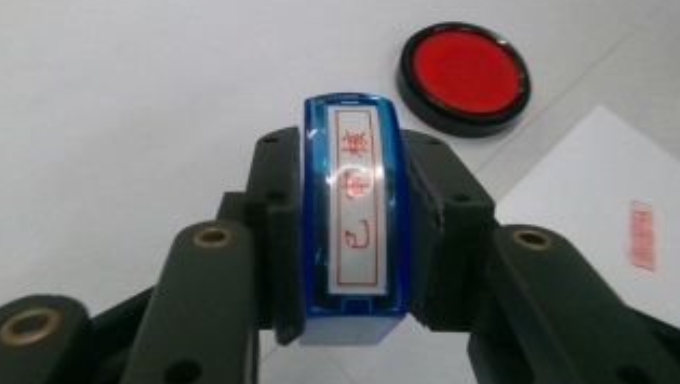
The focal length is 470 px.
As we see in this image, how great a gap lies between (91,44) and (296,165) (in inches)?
7.58

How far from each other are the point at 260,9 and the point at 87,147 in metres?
0.12

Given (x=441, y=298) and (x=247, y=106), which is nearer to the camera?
(x=441, y=298)

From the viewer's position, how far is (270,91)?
0.777ft

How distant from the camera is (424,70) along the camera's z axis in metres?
0.24

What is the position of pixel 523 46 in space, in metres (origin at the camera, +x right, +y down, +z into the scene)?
(0.105, -0.084, 0.279)

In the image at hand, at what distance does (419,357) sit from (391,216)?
10.4 cm

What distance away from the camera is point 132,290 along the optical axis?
178 millimetres

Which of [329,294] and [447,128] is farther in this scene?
[447,128]

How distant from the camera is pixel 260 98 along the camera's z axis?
234mm

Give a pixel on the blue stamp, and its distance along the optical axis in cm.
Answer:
(355, 225), 9.9 cm

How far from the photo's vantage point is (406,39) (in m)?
0.27

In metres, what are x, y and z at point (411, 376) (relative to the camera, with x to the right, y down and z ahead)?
(0.027, 0.071, 0.178)

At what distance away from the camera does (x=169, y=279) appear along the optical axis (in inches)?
2.66

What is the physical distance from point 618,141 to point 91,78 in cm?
27.0

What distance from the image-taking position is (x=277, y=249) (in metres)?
0.09

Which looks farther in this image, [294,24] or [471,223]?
[294,24]

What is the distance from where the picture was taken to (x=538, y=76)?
0.27 m
